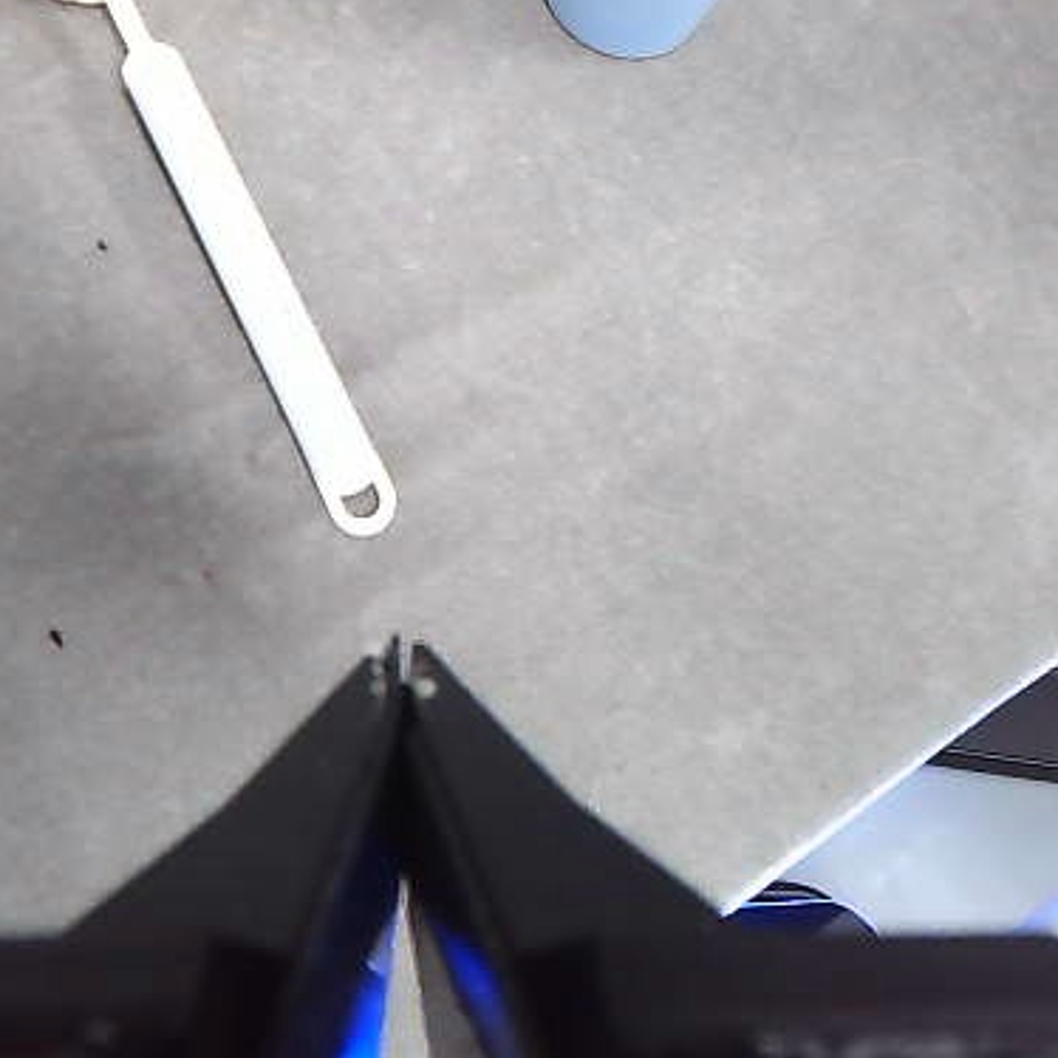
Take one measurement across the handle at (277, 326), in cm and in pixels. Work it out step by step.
Real size ≈ 17.1 cm
Opposite edges: (136, 37), (378, 533)
Size in pixels = √((378 − 136)² + (533 − 37)²) = 552 px
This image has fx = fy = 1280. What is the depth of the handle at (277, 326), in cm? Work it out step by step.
Depth = focal length × real size / size in pixels = 1280 × 17.1 / 552 = 39.7 cm
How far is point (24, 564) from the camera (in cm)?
34.4
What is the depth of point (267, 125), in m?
0.412
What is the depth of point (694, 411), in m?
0.390
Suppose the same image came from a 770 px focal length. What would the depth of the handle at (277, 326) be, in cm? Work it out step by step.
Depth = focal length × real size / size in pixels = 770 × 17.1 / 552 = 23.9 cm
